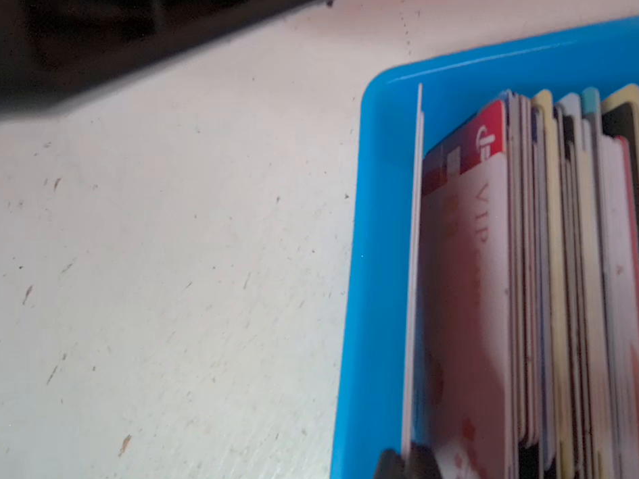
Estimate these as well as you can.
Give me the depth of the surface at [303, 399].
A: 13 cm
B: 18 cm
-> B
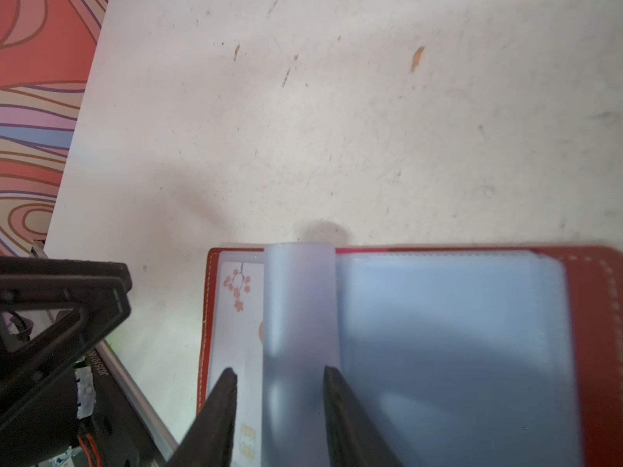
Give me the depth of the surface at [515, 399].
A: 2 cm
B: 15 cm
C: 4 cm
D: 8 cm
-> D
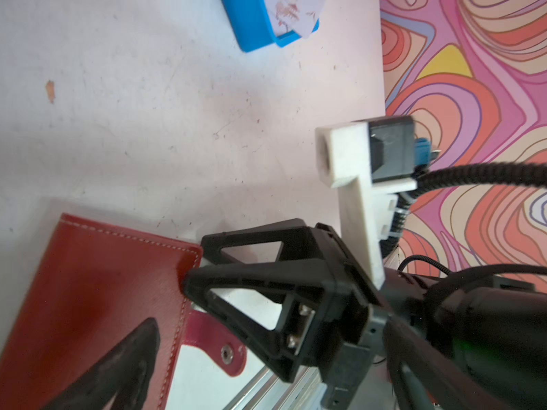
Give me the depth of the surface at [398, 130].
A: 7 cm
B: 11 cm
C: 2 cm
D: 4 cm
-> B
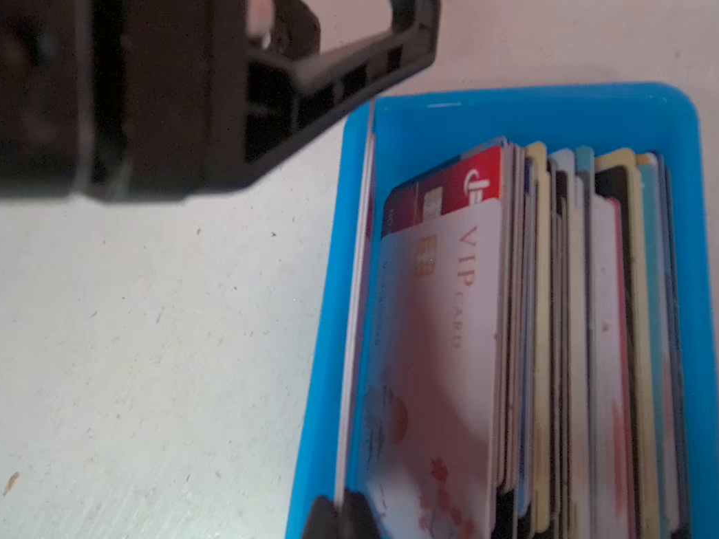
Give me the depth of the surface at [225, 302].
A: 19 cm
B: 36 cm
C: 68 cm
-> A
